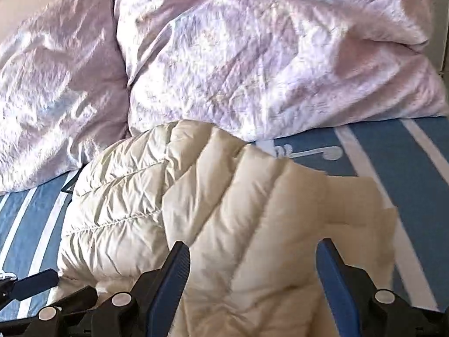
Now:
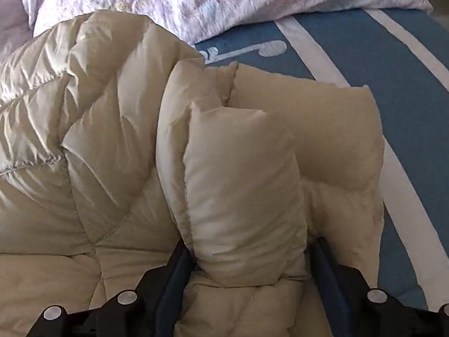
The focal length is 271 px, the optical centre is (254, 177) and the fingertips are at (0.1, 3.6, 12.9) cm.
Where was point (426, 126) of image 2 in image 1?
[430, 216]
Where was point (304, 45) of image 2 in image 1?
[354, 151]
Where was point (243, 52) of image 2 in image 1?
[311, 153]
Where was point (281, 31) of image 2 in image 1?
[338, 138]
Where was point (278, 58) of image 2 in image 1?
[335, 162]
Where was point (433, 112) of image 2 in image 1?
[437, 206]
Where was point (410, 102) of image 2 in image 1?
[422, 199]
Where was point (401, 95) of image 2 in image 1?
[416, 193]
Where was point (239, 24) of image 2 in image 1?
[310, 129]
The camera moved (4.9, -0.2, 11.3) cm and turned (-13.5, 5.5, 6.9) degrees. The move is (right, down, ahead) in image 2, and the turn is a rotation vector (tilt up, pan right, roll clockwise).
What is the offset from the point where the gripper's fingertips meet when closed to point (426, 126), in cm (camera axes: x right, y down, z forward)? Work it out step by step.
In image 1: (430, 216)
Lens distortion: too large to triangulate
Depth by eye ~ 19.3 cm
Right of the camera ~ 14.5 cm
Down from the camera ~ -4.3 cm
Offset = (right, down, depth) - fingertips = (14.5, -4.3, 19.3) - (0.1, 3.6, 12.9) = (14.4, -7.9, 6.4) cm
Would closing now pinch that exact spot? no
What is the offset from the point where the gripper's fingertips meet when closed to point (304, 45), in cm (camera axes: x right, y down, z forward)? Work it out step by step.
In image 1: (354, 151)
Lens distortion: too large to triangulate
Depth by eye ~ 26.3 cm
Right of the camera ~ 5.4 cm
Down from the camera ~ -14.2 cm
Offset = (right, down, depth) - fingertips = (5.4, -14.2, 26.3) - (0.1, 3.6, 12.9) = (5.3, -17.8, 13.4) cm
Would closing now pinch that exact spot? no
